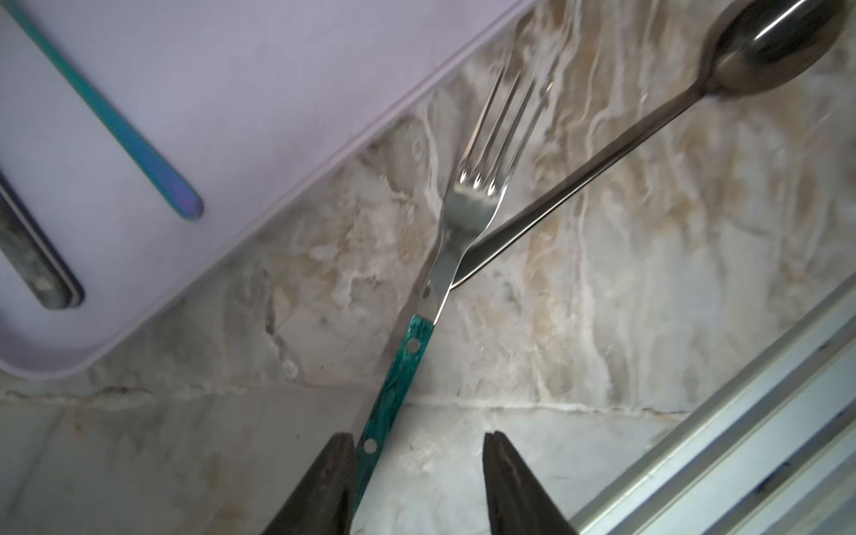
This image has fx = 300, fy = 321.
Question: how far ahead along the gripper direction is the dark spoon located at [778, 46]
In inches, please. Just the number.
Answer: 4.0

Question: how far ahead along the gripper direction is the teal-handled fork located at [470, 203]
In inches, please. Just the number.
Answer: 3.2

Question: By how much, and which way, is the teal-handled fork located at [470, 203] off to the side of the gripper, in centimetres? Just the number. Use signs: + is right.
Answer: 2.2

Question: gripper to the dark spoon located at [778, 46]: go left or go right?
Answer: right

